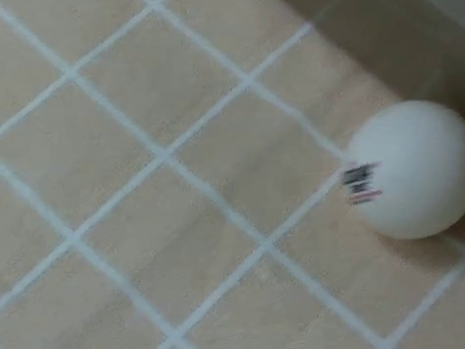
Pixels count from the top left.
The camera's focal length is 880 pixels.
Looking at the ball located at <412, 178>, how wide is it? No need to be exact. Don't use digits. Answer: Four centimetres.
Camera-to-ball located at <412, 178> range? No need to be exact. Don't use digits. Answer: Twenty-five centimetres.
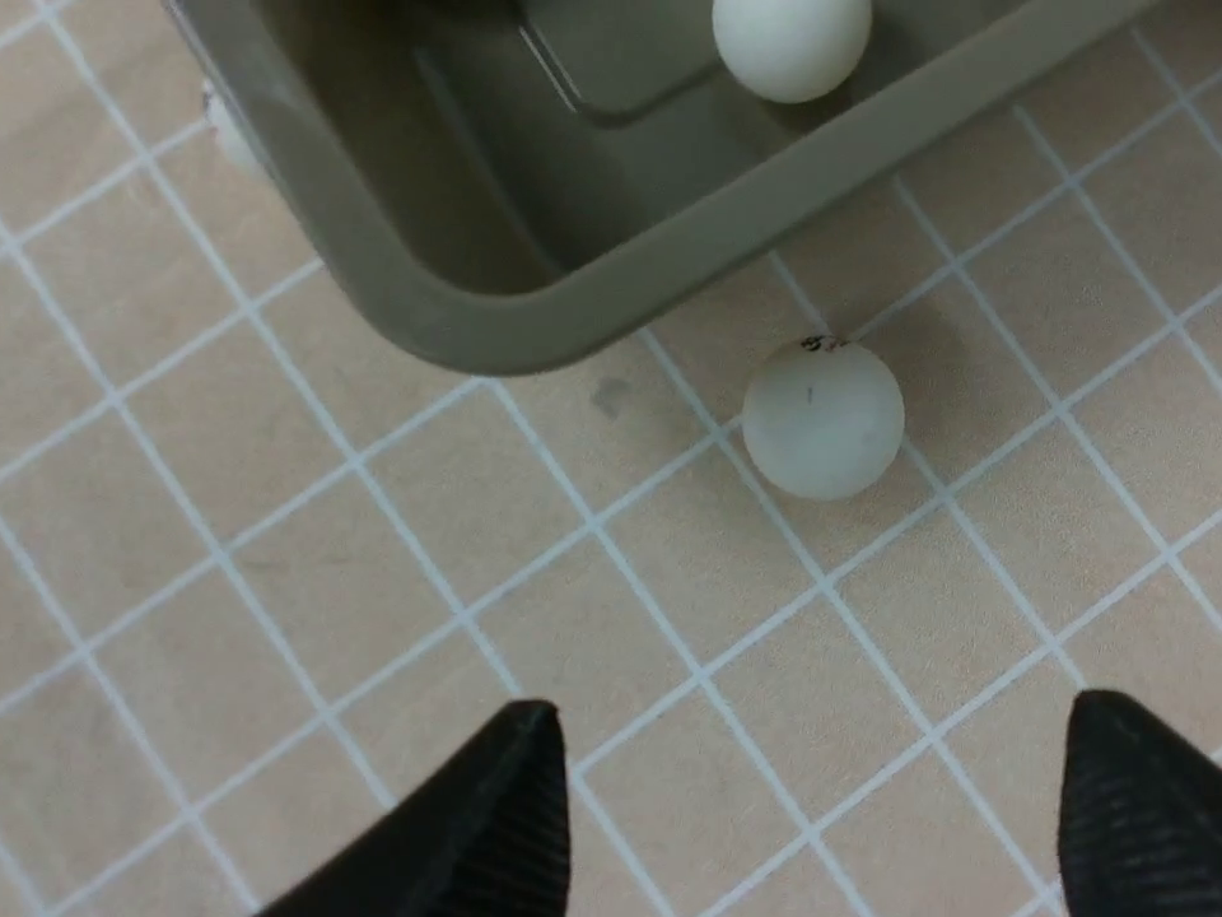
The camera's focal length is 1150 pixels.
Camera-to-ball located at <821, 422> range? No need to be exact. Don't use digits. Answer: Twenty-seven centimetres.
